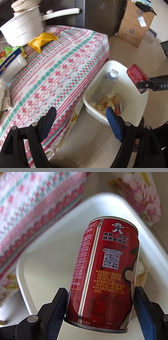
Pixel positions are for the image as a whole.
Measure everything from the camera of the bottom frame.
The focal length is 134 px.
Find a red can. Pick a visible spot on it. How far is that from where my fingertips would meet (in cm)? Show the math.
Where the fingertips would meet: pixel (101, 284), depth ≈ 12.9 cm
Red can: pixel (106, 275), depth ≈ 8.9 cm
Forward = object depth - fingertip depth = 8.9 - 12.9 = -4.0 cm
Right of the fingertips ≈ 0.3 cm
Down from the fingertips ≈ -1.7 cm
Total distance = √(forward² + right² + down²) = √((-4.0)² + 0.3² + (-1.7)²) = 4.4 cm
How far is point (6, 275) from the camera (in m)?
0.22
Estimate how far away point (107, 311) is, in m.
0.08
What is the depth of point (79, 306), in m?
0.09
